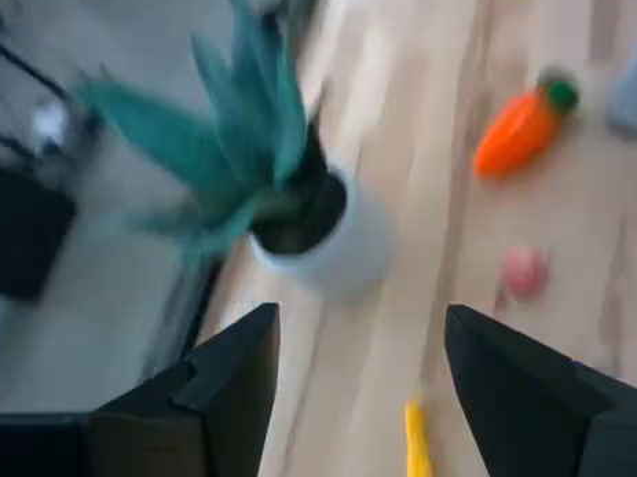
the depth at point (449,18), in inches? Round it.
18 inches

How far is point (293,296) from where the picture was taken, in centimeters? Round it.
41 centimeters

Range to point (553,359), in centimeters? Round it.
7 centimeters

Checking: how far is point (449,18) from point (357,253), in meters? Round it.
0.28 meters

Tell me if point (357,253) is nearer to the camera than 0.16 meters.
nope

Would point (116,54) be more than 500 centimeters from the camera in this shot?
nope

